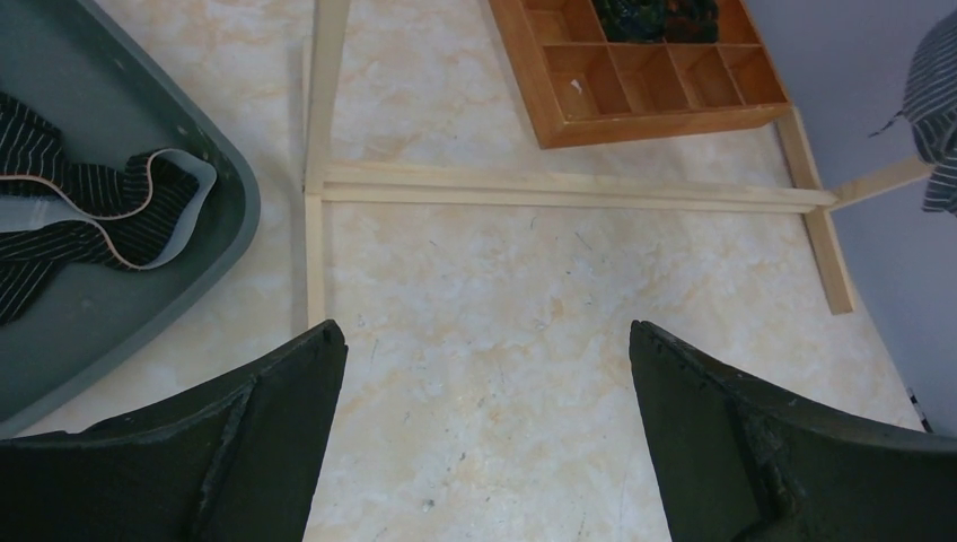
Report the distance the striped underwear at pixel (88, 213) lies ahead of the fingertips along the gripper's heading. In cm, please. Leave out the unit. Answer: 13.4
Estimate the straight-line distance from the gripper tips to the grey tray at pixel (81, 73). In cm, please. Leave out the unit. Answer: 39.6
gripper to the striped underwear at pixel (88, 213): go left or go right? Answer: left
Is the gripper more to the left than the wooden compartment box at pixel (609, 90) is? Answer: Yes
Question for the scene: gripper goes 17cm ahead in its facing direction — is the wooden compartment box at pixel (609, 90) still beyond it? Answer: Yes
